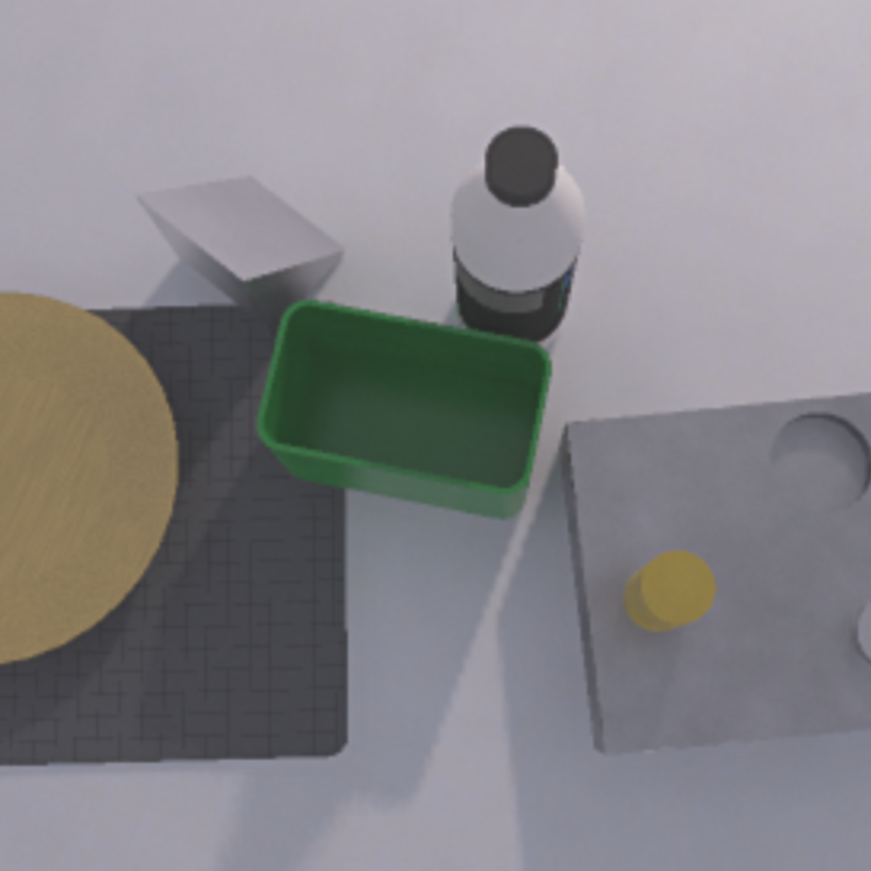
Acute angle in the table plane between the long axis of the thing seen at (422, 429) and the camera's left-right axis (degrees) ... 12
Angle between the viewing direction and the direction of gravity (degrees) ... 13
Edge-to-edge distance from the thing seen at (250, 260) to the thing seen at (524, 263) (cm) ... 6.7
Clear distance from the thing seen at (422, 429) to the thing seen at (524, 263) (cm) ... 1.3
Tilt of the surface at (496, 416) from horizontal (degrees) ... 0
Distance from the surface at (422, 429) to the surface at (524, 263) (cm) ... 14.1
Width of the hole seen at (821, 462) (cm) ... 5.0
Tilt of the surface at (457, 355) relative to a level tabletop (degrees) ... 90
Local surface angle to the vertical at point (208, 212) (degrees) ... 38
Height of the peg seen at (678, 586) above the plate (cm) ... 6.2
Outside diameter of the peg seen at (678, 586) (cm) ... 3.1
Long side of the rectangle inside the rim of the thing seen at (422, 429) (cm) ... 12.7
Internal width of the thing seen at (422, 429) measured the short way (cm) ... 7.0
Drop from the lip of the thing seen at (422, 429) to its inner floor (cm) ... 7.4
